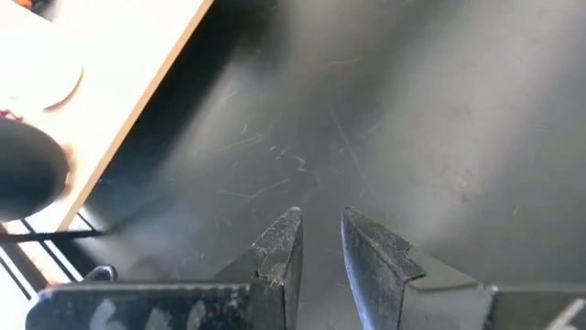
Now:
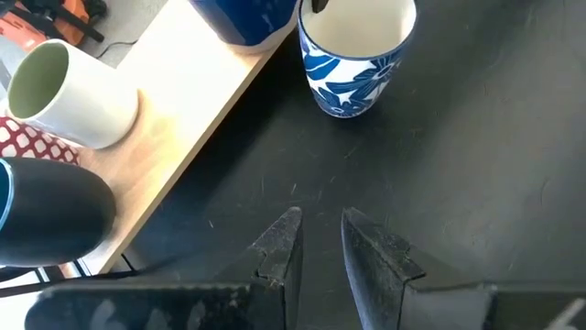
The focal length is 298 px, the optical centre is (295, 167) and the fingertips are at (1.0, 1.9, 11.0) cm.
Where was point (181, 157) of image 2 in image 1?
[121, 122]
